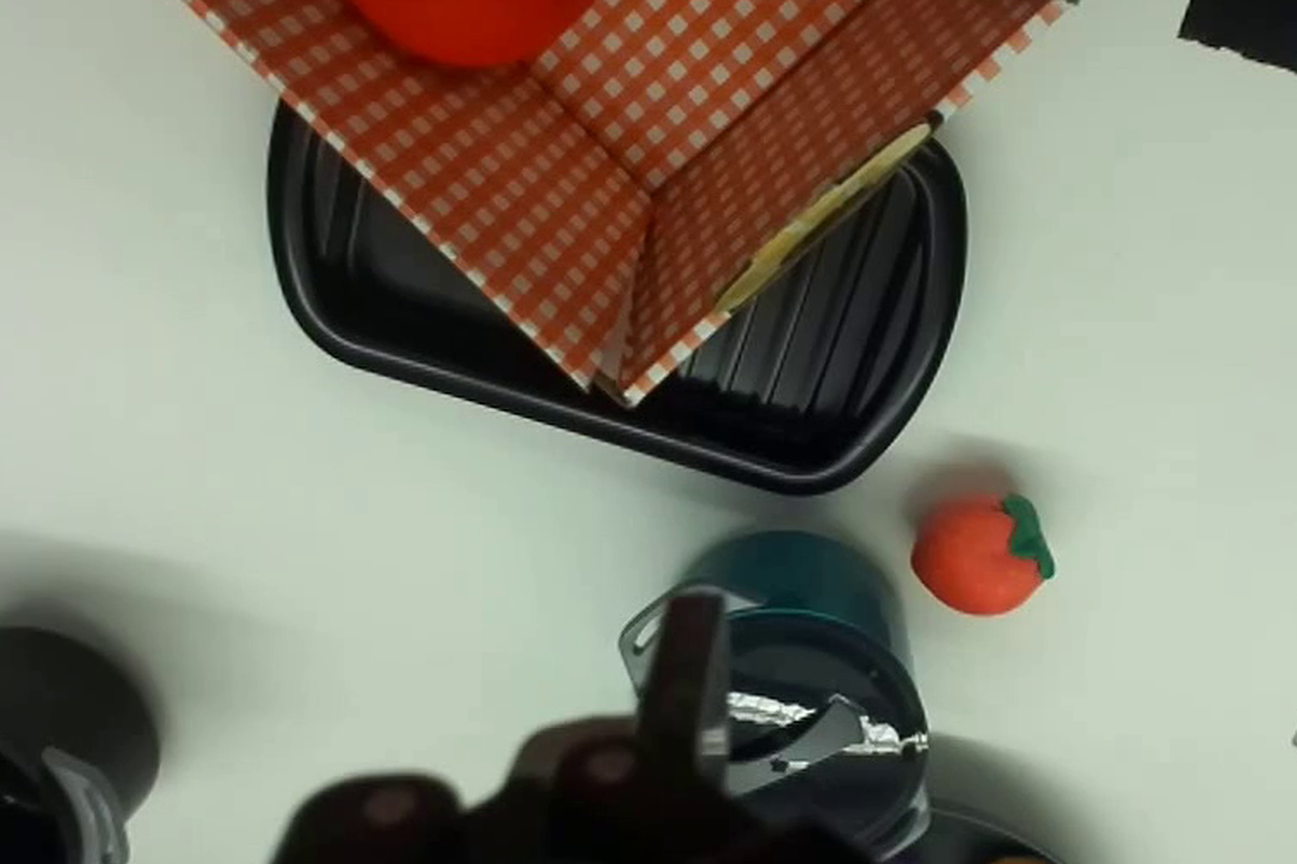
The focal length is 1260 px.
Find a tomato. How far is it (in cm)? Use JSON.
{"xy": [984, 565], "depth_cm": 50.5}
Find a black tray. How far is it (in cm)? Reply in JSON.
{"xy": [785, 407], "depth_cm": 52.5}
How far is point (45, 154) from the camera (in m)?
0.49
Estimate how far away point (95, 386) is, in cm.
52.8
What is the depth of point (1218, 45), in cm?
46.7
